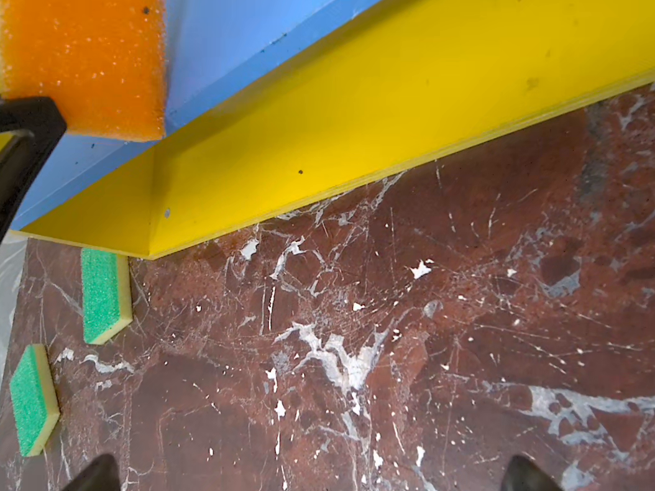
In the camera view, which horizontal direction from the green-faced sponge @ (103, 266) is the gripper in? Right
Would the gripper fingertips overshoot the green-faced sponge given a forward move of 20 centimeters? No
